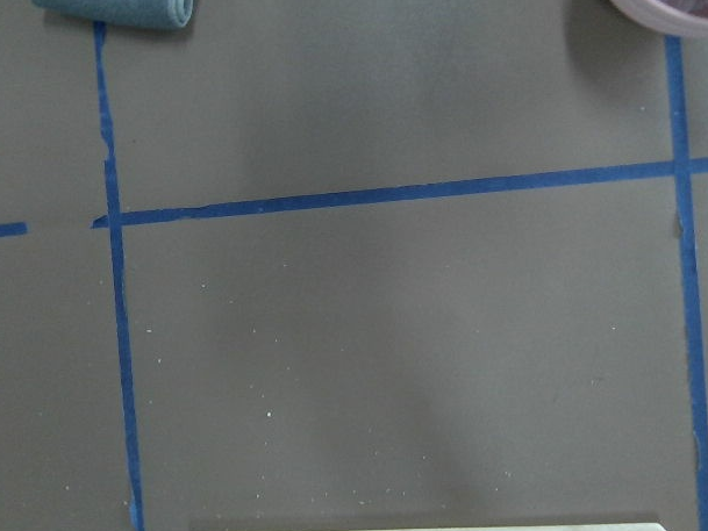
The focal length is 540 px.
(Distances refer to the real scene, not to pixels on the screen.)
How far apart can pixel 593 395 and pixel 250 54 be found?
1.114 feet

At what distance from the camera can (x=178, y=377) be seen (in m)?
0.402

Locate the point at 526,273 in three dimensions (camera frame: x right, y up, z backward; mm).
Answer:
(118, -6, -368)

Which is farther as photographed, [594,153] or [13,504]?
[13,504]

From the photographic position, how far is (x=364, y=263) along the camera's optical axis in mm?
382

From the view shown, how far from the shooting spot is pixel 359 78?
1.244 ft

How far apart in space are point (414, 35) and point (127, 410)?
34.6cm

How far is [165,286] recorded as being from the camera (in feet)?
1.319

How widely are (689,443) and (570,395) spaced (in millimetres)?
83

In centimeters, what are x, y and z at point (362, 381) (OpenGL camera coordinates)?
(0.6, -8.3, -38.4)

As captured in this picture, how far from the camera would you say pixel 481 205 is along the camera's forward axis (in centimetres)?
37.0

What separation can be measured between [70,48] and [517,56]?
32.9 cm

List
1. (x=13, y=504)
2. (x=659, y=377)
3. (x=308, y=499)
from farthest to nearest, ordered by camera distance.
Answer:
(x=13, y=504) > (x=308, y=499) > (x=659, y=377)

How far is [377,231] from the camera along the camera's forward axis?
0.380 meters

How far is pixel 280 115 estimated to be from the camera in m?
0.387

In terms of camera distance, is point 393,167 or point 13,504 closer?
point 393,167

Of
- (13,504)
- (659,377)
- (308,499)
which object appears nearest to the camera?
(659,377)

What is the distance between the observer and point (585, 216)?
36.2 centimetres

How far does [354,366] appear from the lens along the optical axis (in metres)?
0.385

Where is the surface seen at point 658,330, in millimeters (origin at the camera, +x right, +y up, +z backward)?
(204, -44, -357)

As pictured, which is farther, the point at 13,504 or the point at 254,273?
the point at 13,504

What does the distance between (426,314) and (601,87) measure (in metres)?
0.193

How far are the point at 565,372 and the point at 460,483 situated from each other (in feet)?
0.350
